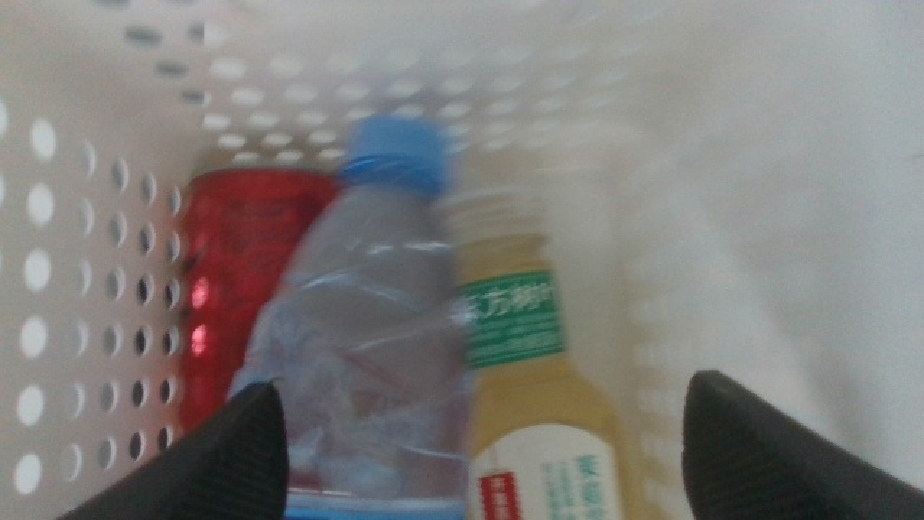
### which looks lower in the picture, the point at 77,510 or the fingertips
the point at 77,510

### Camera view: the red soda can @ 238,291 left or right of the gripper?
left

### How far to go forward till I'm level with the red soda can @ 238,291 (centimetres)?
9.4 centimetres

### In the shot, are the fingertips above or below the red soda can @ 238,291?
below

